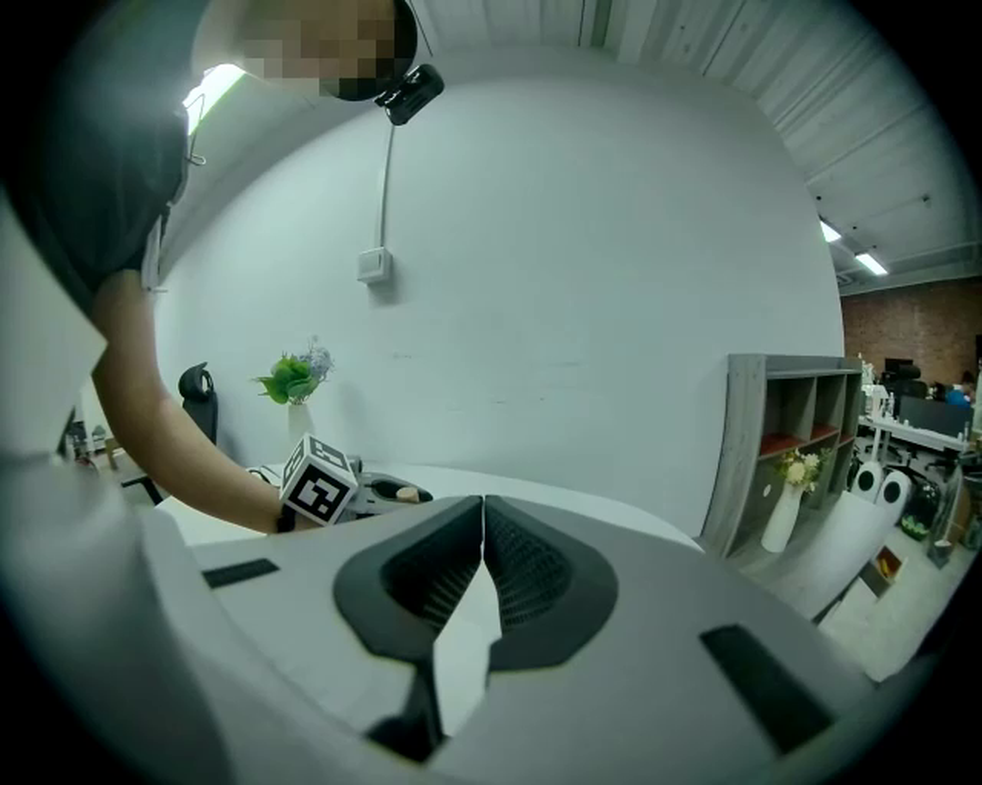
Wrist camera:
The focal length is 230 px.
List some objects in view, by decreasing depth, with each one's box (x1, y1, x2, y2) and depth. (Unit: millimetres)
- white electrical box: [358, 247, 393, 284]; 554 mm
- white vase: [287, 403, 315, 449]; 487 mm
- green leafy plant: [253, 336, 333, 405]; 448 mm
- white fiducial marker cube: [279, 434, 359, 526]; 205 mm

